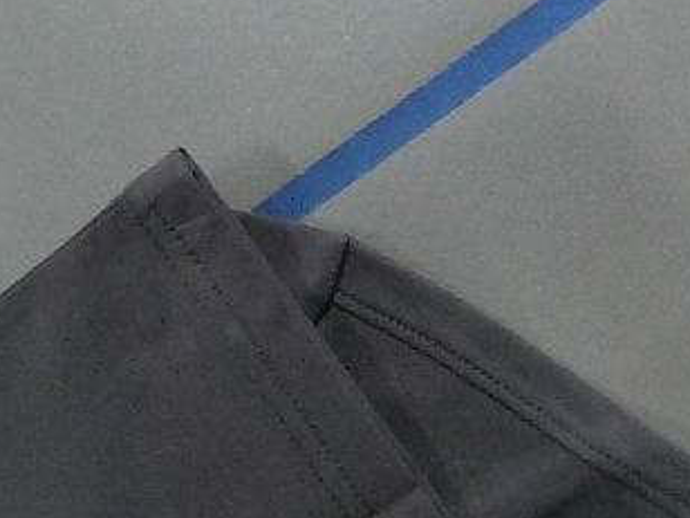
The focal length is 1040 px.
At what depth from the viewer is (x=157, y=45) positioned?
28.0 centimetres

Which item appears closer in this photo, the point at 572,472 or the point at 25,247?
the point at 572,472

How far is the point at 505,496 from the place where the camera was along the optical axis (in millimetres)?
258

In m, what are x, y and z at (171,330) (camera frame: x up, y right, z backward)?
(-0.019, -0.046, -0.272)

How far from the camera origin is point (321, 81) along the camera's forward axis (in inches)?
10.70

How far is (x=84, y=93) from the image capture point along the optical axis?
0.927 feet

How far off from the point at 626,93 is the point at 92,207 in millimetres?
142

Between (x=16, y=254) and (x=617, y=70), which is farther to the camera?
(x=16, y=254)

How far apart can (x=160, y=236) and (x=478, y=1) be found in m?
0.102

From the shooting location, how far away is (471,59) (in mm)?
266

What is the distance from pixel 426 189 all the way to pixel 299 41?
2.05 inches

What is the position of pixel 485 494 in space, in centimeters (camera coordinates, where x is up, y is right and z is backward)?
(-5.8, 3.4, -25.9)

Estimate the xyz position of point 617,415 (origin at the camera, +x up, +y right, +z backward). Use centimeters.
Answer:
(-3.7, 6.5, -25.5)

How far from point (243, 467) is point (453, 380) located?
0.059 metres

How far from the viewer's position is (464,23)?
26.6 cm

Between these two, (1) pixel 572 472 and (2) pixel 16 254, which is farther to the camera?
(2) pixel 16 254

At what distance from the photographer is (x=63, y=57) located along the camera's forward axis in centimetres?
28.4

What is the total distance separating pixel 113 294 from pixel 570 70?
0.430 ft

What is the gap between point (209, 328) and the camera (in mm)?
270

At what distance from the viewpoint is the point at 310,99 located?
0.893 ft

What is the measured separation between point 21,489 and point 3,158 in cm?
9.3
